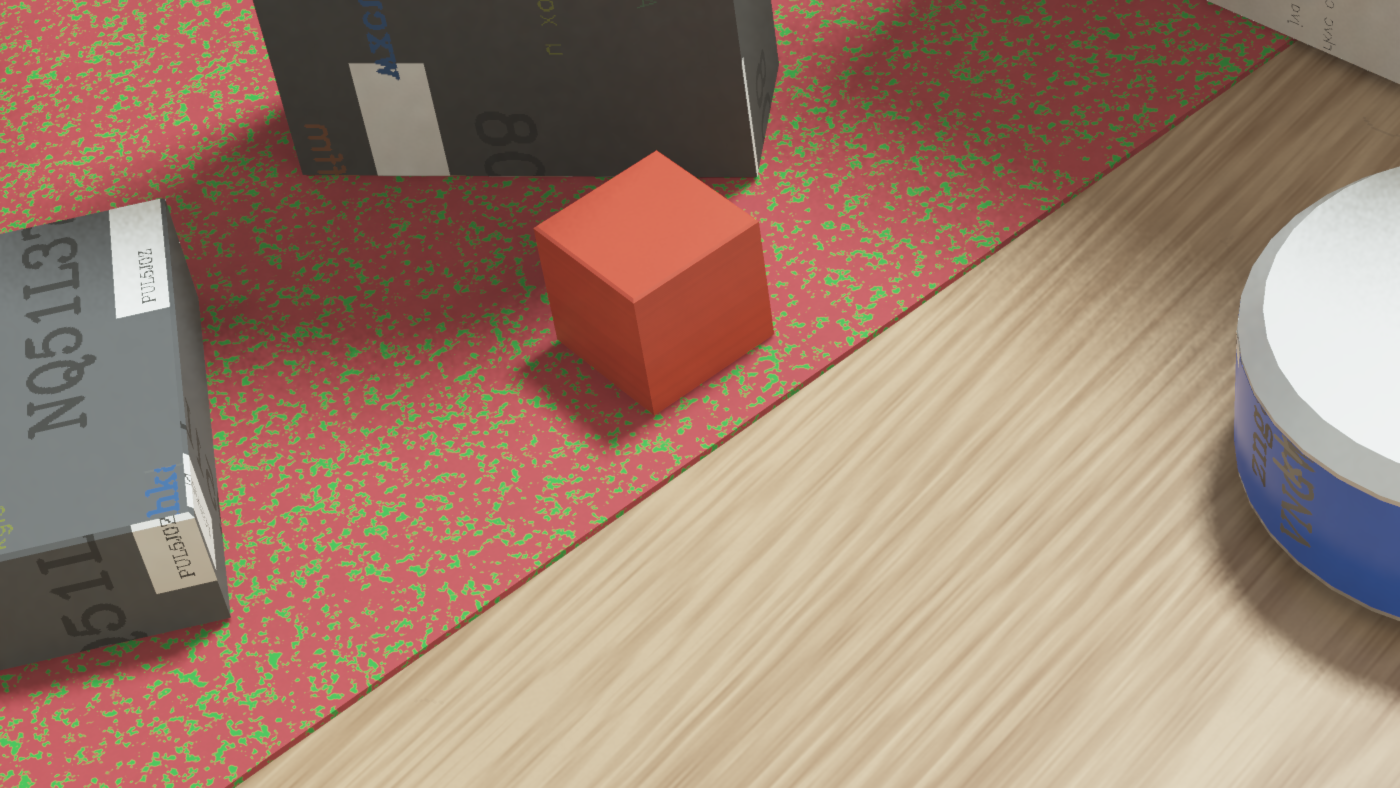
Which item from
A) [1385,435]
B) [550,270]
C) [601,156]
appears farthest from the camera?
[601,156]

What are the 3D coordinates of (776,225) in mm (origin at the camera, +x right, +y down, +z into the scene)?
(15, -32, 524)

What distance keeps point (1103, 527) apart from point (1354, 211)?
67mm

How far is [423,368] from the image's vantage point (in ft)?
1.666

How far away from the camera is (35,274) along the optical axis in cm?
49.8

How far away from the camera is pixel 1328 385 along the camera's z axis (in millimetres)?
432

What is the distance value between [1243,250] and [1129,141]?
0.036 m

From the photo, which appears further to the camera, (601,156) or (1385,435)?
(601,156)

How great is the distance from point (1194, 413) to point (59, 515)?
19.4cm

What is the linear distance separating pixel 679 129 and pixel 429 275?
0.055 meters

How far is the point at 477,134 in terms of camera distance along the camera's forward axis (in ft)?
1.758

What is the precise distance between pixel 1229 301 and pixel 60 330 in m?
0.209

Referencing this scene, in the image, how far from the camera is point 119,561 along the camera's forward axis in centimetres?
45.4

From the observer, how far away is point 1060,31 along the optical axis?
1.822 feet

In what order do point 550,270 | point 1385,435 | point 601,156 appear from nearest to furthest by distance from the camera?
1. point 1385,435
2. point 550,270
3. point 601,156

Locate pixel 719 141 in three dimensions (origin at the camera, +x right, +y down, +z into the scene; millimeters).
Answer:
(4, -48, 528)

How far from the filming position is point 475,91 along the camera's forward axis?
52.8 centimetres

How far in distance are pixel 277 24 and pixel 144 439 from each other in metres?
0.099

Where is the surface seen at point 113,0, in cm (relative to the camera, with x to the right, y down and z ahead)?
(-12.8, -8.6, 60.2)

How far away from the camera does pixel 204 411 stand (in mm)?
497

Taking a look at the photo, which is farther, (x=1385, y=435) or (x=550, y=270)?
(x=550, y=270)

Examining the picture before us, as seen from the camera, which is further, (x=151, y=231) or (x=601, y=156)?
(x=601, y=156)

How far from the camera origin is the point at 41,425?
46.9cm
